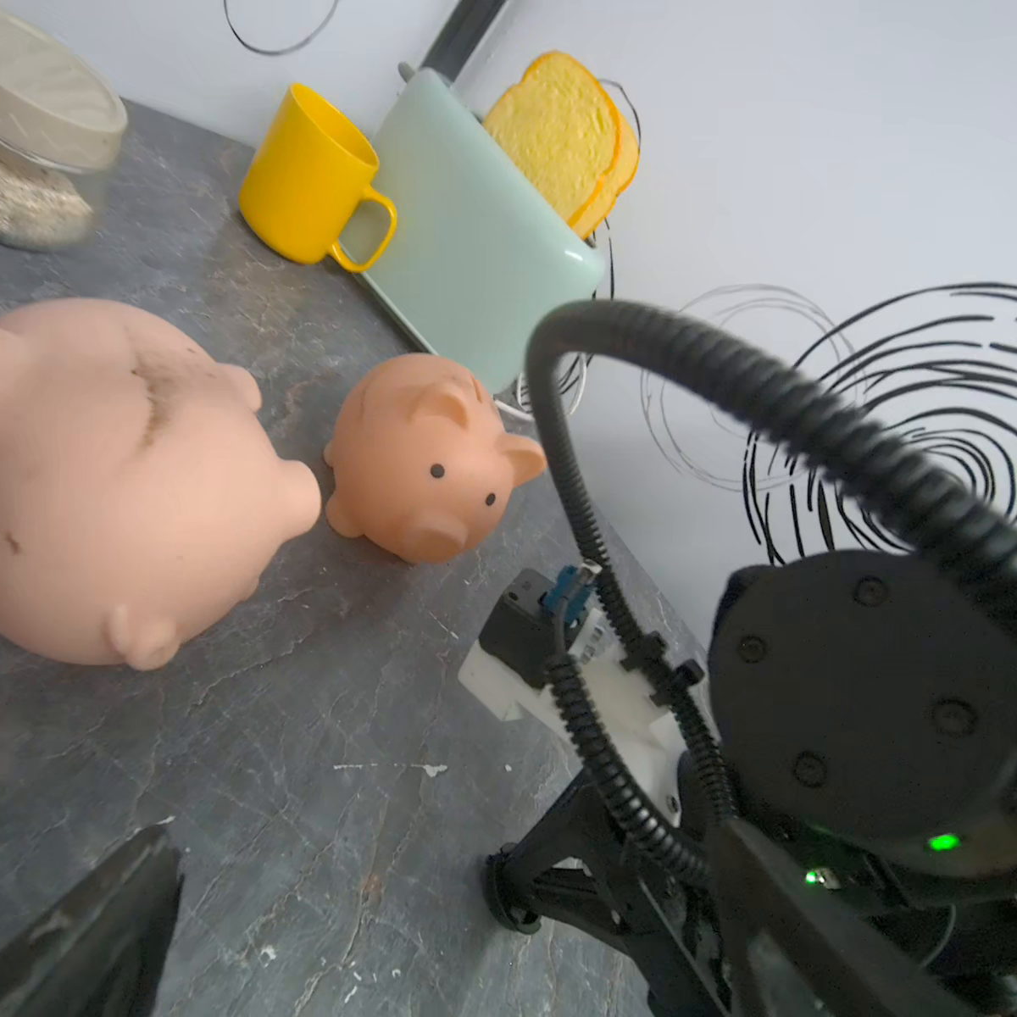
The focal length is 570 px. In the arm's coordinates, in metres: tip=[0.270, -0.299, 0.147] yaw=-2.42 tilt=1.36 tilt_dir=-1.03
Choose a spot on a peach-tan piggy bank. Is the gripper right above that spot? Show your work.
Peach-tan piggy bank: at (94, 478)
Where the gripper would land: (136, 986)
Gap right in the image ≈ -0.075 m
Gap up in the image ≈ 0.084 m
Image right, in the arm's axes = (cos(yaw), sin(yaw)) = (cos(-2.42), sin(-2.42)) = (-0.751, -0.661)
Image up, in the arm's axes = (-sin(yaw), cos(yaw)) = (0.661, -0.751)
Move = gap right × image right + gap up × image up = -0.075 × (-0.751, -0.661) + 0.084 × (0.661, -0.751) = (0.112, -0.014) m
New position = tip + move = (0.270, -0.299) + (0.112, -0.014) = (0.382, -0.313) m
Distance to move = √(0.112² + (-0.014)²) = 0.113 m
Lined up (within 0.02 m)? 0.113 ≥ 0.02, so no
